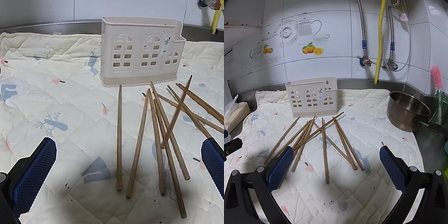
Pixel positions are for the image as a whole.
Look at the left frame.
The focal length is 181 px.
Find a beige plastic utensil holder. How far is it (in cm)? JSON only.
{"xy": [142, 51], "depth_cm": 37.0}
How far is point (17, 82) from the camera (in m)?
0.354
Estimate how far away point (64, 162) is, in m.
0.231
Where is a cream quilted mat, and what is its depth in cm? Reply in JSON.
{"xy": [45, 110], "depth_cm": 31.0}
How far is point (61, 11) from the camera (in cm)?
41.9
